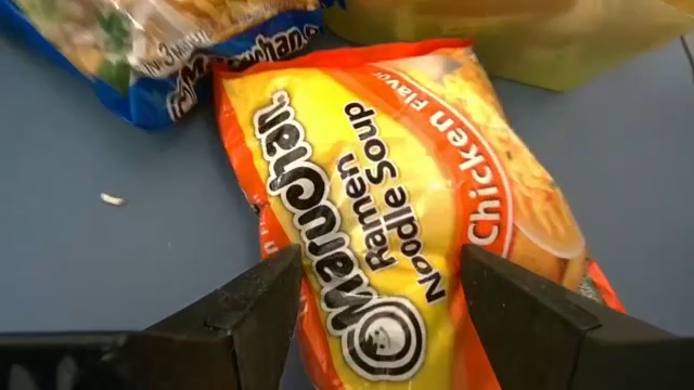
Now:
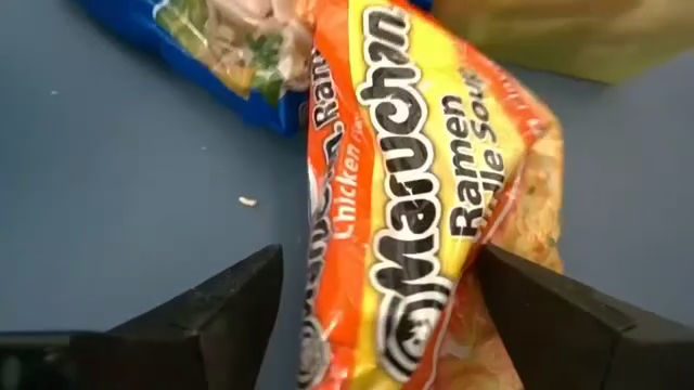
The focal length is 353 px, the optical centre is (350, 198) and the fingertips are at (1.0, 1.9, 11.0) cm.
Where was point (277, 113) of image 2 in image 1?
[128, 103]
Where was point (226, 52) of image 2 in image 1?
[76, 33]
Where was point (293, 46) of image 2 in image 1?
[145, 25]
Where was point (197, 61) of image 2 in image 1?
[48, 39]
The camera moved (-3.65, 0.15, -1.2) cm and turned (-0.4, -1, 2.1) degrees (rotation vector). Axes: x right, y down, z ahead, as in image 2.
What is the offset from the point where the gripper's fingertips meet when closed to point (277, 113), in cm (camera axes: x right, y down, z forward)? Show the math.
Same point in image 1: (128, 103)
Lens distortion: small
Without the rotation = (128, 103) rotated by (0.4, 1, -2.1) degrees = (133, 109)
Disparity in x = 133 - 277 = -144 px
Pixels from centre = 133 - 350 = -217 px
Depth = (focal length * move right - pixels from centre * move ahead) / disparity = (353 * (-3.65) - (-217) * (-1.2)) / (-144) = (-1288.45 - 260.4) / (-144) = -1548.85 / (-144) = 10.8 cm
Right of the camera = (x - centre x) * depth / focal length = (277 - 350) * 10.8 / 353 = -2.2 cm
Down from the camera = (y - centre y) * depth / focal length = (113 - 198) * 10.8 / 353 = -2.6 cm
Offset = (right, down, depth) - fingertips = (-2.2, -2.6, 10.8) - (1.0, 1.9, 11.0) = (-3.2, -4.5, -0.2) cm
Would closing now pinch that exact spot? no
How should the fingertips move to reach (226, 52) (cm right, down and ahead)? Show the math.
Same point in image 1: (76, 33)
Lens distortion: small
Without the rotation = (76, 33) rotated by (0.4, 1, -2.1) degrees = (79, 42)
Disparity in x = 79 - 226 = -147 px
Pixels from centre = 79 - 350 = -271 px
Depth = (focal length * move right - pixels from centre * move ahead) / disparity = (353 * (-3.65) - (-271) * (-1.2)) / (-147) = (-1288.45 - 325.2) / (-147) = -1613.65 / (-147) = 11.0 cm
Right of the camera = (x - centre x) * depth / focal length = (226 - 350) * 11.0 / 353 = -3.9 cm
Down from the camera = (y - centre y) * depth / focal length = (52 - 198) * 11.0 / 353 = -4.5 cm
Offset = (right, down, depth) - fingertips = (-3.9, -4.5, 11.0) - (1.0, 1.9, 11.0) = (-4.9, -6.4, 0.0) cm
Would closing now pinch that exact spot? no
